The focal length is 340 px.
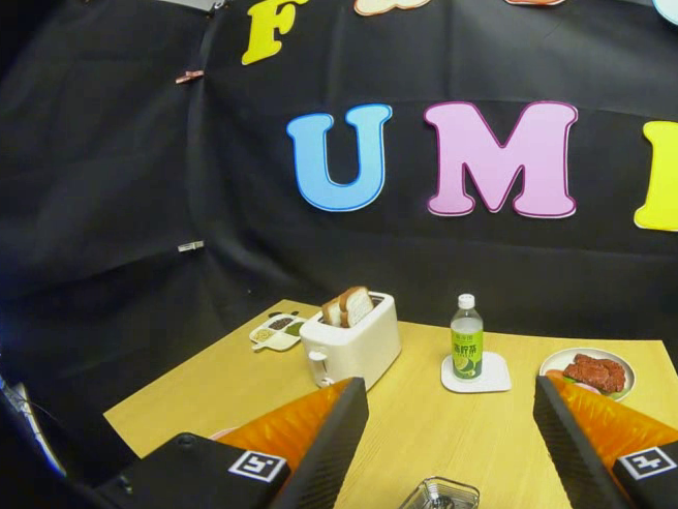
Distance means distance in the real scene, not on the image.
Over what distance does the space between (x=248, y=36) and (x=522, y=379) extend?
1.462 metres

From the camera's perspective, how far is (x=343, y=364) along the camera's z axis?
606 millimetres

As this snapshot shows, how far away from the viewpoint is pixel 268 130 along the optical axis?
1.026 m

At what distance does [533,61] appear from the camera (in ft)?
1.857

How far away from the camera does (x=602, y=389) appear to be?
0.435 metres

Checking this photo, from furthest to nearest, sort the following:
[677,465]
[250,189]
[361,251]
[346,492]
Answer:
[250,189], [361,251], [346,492], [677,465]

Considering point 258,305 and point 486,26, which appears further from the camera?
point 258,305

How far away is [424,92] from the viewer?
733 mm

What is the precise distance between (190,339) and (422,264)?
1000 millimetres

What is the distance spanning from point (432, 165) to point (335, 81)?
40.6cm

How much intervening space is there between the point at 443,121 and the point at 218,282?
3.509ft

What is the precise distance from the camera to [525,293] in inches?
30.23

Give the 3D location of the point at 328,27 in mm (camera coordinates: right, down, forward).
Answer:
(-108, -762, 807)

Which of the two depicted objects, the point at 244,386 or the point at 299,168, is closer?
the point at 244,386

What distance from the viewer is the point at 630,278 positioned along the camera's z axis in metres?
0.602

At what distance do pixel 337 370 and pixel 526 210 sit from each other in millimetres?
588

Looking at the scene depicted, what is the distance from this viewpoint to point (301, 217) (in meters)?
1.059

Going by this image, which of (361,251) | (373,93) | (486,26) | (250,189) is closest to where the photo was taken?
(486,26)

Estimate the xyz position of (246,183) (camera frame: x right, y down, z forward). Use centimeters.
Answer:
(-33.9, -27.3, 114.6)

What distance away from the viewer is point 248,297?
4.319ft

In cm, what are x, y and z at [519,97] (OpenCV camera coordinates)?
(38.0, -42.2, 61.8)

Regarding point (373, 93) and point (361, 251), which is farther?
point (361, 251)

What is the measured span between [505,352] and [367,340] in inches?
13.18
